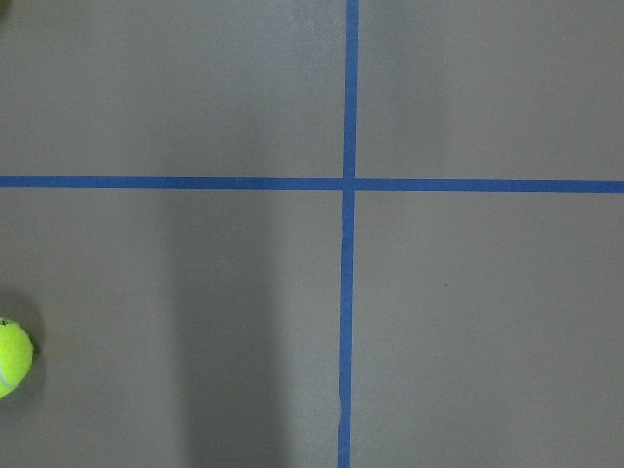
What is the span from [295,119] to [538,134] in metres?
0.206

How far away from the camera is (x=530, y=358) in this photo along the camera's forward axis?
0.384 meters

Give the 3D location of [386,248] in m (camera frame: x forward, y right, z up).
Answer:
(0.385, 0.064, -0.013)

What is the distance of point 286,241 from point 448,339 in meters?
0.163

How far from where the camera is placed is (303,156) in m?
0.385

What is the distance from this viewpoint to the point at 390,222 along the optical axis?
38.5 centimetres

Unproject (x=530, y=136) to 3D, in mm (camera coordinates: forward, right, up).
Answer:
(379, 185, 81)

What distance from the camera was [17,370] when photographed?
352mm

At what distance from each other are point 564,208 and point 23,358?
46.1 centimetres

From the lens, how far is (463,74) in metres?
0.380

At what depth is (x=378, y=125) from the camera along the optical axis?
15.07 inches

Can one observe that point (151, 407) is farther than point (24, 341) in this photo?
Yes

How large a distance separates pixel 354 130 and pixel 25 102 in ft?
0.944

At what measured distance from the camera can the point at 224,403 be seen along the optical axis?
39.3 centimetres

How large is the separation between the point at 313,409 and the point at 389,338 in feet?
0.298

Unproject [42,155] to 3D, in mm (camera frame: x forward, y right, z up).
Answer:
(392, -236, 67)

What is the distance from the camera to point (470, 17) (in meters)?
0.378

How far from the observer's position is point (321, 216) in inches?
15.21

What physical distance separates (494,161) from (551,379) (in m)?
0.193
